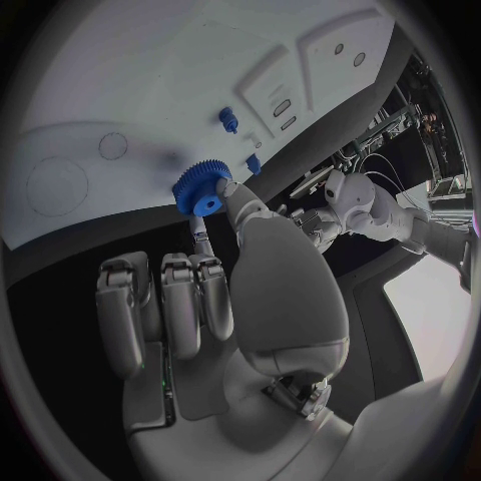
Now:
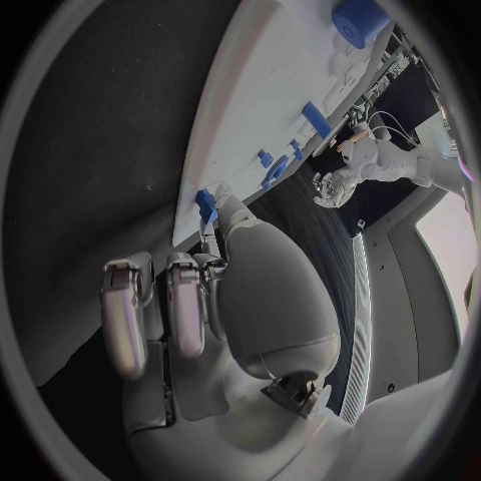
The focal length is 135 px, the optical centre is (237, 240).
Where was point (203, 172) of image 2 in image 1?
moved
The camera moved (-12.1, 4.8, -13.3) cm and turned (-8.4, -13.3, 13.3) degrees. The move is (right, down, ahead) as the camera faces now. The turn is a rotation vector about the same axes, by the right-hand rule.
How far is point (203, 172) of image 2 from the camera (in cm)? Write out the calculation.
In image 1: it moved, so can't triangulate
Depth by eye: about 9.1 cm
